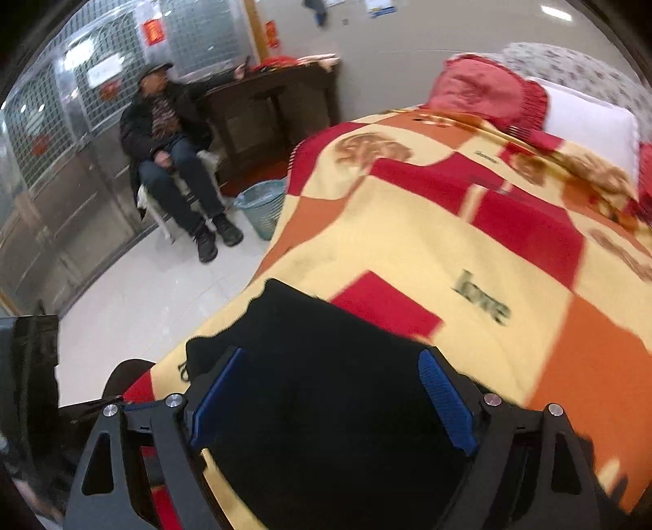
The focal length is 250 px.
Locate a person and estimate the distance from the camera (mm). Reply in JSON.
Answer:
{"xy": [171, 155], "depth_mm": 1020}

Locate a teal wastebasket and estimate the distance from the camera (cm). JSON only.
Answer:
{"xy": [265, 208], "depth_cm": 104.6}

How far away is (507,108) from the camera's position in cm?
43.5

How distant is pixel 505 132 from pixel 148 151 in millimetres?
1615

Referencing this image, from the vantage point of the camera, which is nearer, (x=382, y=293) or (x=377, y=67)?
(x=382, y=293)

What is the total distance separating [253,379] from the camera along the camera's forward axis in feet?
0.501

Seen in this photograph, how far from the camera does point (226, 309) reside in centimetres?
23.0

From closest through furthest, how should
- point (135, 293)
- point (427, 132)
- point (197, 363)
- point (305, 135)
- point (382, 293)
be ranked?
1. point (197, 363)
2. point (382, 293)
3. point (427, 132)
4. point (135, 293)
5. point (305, 135)

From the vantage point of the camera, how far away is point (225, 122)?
108.4cm

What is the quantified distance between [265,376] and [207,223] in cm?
135.9

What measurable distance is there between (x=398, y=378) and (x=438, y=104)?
0.820 metres

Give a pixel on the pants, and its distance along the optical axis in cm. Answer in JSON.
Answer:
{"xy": [326, 407], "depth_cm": 13.5}

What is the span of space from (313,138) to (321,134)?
0.99 inches

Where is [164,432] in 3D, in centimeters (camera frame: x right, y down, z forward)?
(-5.0, 4.5, 5.2)

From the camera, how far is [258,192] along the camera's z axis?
3.733 ft

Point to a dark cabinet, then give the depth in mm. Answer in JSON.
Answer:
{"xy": [268, 106], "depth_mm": 1865}

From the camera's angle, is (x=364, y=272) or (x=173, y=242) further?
(x=173, y=242)

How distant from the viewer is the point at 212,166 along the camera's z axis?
121.8cm

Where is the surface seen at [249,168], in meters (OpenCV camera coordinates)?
(-0.690, -0.954, 1.899)

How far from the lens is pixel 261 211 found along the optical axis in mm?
1057

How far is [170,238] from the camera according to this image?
1415 mm
